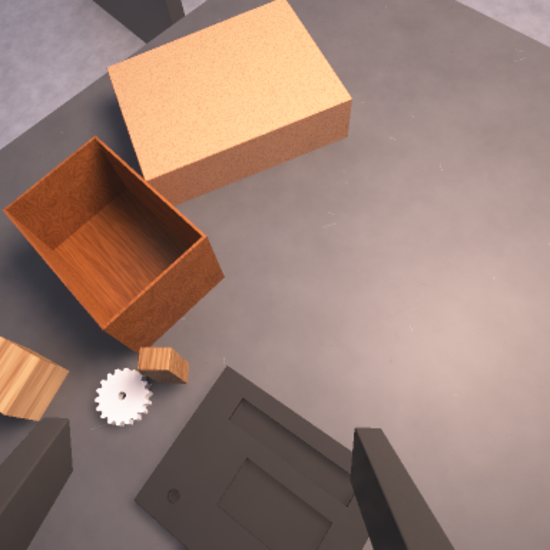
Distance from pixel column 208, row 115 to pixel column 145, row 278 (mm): 179 millimetres
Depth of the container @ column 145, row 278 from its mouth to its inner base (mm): 84 millimetres
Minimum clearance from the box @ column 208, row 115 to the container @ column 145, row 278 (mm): 6 millimetres
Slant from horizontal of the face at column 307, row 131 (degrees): 90°
